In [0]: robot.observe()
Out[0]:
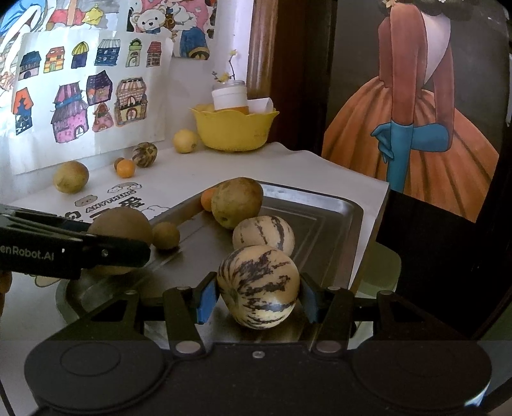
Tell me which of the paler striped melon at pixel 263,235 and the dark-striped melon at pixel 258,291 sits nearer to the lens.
The dark-striped melon.
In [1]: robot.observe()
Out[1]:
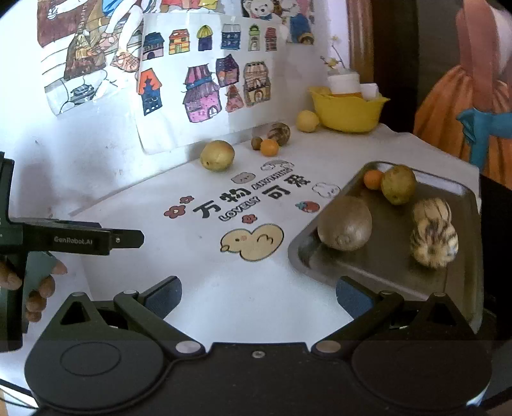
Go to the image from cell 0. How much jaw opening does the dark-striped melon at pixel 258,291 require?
About 0.043 metres.
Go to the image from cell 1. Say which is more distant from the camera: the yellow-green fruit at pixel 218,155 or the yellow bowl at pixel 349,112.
The yellow bowl.
